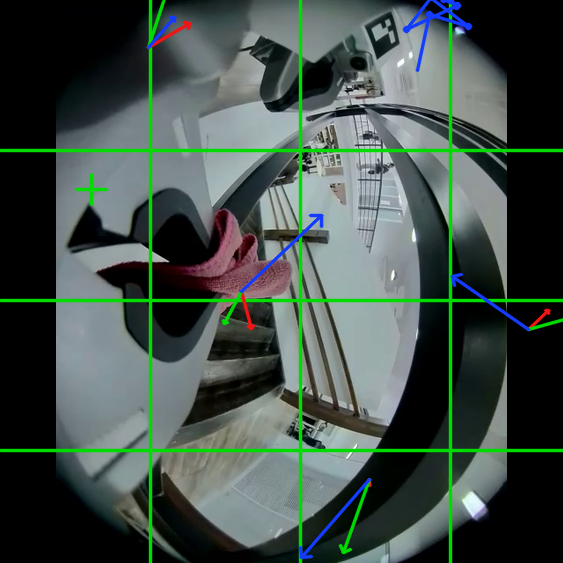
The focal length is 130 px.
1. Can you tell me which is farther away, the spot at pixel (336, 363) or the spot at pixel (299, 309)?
the spot at pixel (299, 309)
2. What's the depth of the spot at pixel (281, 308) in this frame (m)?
about 1.44 m
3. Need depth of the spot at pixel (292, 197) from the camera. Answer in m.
about 2.45 m
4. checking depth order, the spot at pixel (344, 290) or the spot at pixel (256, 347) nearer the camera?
the spot at pixel (256, 347)
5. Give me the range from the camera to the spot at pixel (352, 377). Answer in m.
about 0.92 m
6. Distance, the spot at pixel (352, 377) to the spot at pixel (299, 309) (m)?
about 0.82 m
